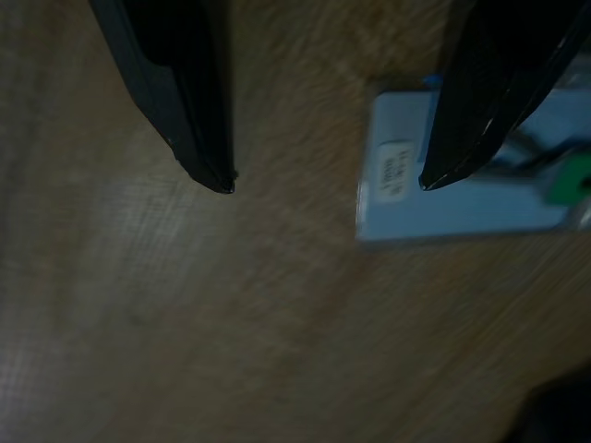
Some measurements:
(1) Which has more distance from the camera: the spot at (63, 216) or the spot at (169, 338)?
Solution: the spot at (169, 338)
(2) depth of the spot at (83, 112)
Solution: about 10.4 cm
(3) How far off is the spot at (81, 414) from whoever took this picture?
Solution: about 18.0 cm
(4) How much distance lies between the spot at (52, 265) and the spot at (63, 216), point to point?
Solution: about 2.2 cm
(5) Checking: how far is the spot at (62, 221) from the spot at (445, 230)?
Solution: about 13.7 cm
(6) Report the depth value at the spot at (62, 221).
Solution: about 12.2 cm
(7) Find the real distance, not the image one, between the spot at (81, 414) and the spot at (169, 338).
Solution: about 7.1 cm
